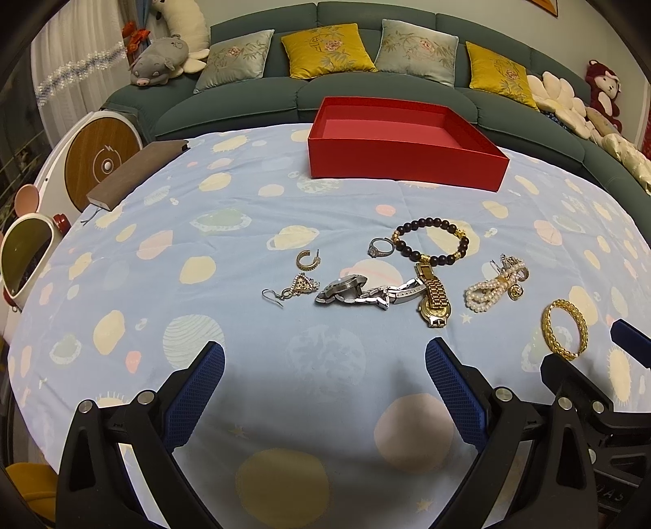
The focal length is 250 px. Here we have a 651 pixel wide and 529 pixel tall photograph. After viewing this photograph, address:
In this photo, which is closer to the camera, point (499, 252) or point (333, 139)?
point (499, 252)

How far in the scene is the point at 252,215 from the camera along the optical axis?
234mm

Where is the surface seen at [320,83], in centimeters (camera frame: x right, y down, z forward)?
(-2.7, -74.5, 78.4)

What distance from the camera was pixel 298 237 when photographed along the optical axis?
0.691 ft

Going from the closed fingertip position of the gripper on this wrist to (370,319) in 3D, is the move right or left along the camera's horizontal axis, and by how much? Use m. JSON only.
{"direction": "right", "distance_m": 0.028}

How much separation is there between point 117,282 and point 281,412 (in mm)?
206

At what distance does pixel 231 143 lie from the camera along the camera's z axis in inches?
14.61

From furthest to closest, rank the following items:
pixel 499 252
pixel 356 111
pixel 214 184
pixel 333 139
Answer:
1. pixel 356 111
2. pixel 214 184
3. pixel 333 139
4. pixel 499 252

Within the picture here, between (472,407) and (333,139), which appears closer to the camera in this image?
(472,407)

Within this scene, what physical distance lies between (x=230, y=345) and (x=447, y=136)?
454 mm

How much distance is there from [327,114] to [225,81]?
1000 millimetres

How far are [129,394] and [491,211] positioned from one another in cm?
37.0

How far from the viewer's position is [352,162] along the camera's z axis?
0.821 feet

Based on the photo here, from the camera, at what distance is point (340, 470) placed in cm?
10.2

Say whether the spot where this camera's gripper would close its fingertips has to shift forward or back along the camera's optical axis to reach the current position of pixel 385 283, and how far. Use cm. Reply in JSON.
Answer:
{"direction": "forward", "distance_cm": 4.8}

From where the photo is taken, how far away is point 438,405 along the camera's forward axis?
12.1cm

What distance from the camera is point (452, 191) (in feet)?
0.819

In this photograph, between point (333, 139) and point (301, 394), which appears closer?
point (301, 394)

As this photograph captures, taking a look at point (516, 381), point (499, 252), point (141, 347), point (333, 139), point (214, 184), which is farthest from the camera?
point (214, 184)

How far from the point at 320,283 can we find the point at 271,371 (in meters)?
0.070

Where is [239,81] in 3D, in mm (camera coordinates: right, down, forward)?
(-431, -953, 927)

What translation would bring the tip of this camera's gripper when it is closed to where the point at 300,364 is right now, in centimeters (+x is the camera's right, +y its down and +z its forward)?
(-1.6, 1.9, 1.3)

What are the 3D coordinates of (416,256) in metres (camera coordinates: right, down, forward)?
(0.069, -0.013, 0.186)

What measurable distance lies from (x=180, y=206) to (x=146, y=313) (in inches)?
5.80

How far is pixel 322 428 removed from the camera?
0.388ft

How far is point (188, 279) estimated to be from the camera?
186mm

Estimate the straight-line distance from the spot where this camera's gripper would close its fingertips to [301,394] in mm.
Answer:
37
